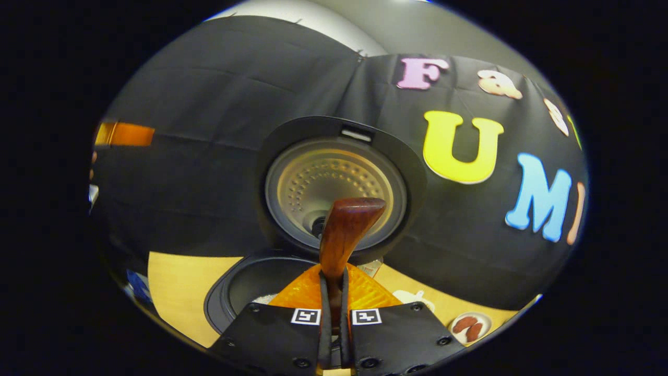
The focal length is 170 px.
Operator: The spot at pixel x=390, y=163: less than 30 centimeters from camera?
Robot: Yep.
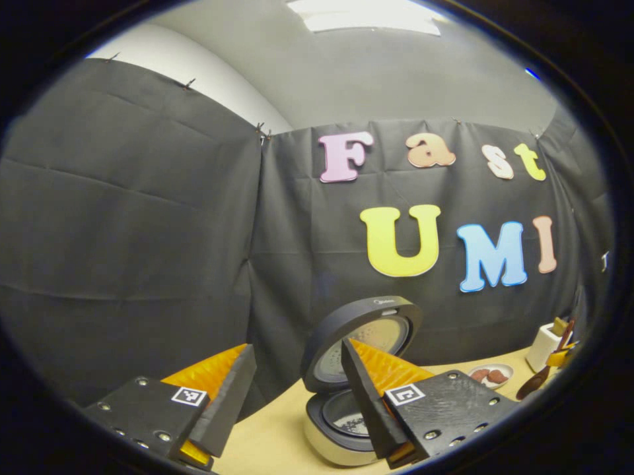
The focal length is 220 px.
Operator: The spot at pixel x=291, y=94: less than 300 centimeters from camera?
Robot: Yep.
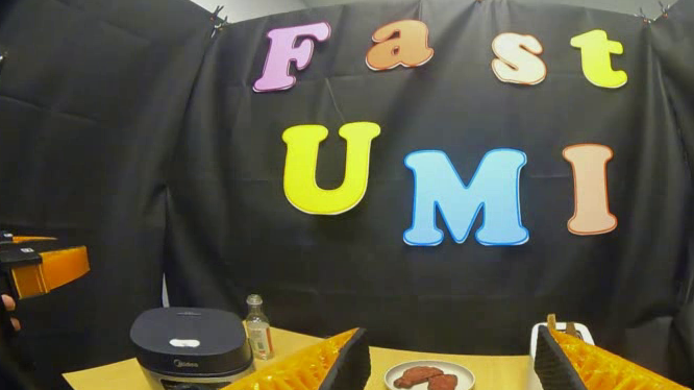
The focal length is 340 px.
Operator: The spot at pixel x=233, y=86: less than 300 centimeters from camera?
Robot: Yep.
